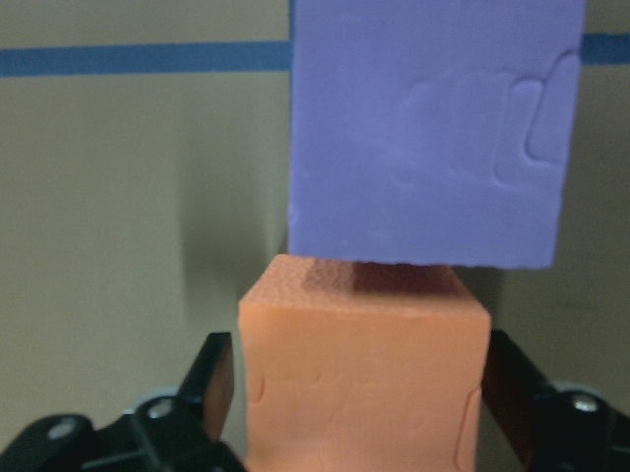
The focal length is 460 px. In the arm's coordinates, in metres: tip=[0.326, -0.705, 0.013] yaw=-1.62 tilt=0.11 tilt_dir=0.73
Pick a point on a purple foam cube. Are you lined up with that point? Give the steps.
Purple foam cube: at (433, 129)
Where the gripper would land: (356, 346)
Gap right in the picture: about 0.018 m
Gap up in the picture: about 0.068 m
Picture right, in the arm's axes = (cos(yaw), sin(yaw)) = (cos(-1.62), sin(-1.62)) = (-0.049, -0.999)
Picture up, in the arm's axes = (-sin(yaw), cos(yaw)) = (0.999, -0.049)
Move = gap right * picture right + gap up * picture up = 0.018 * (-0.049, -0.999) + 0.068 * (0.999, -0.049) = (0.067, -0.021) m
New position = tip + move = (0.326, -0.705) + (0.067, -0.021) = (0.393, -0.726) m
Distance to move = sqrt(0.067^2 + (-0.021)^2) = 0.070 m
Lined up (within 0.02 m)? 0.070 >= 0.02, so no
